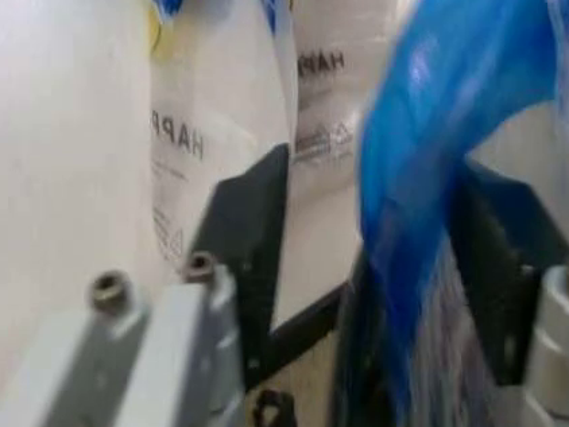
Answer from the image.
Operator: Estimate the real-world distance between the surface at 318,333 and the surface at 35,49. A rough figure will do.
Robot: 416 mm or so.
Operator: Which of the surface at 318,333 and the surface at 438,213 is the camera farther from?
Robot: The surface at 318,333 sits farther back.
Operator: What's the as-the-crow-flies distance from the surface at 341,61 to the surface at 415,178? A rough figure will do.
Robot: ~333 mm
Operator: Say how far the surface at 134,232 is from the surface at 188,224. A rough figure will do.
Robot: About 88 mm, straight-line.
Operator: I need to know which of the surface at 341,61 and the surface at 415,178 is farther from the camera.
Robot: The surface at 341,61 is further away.
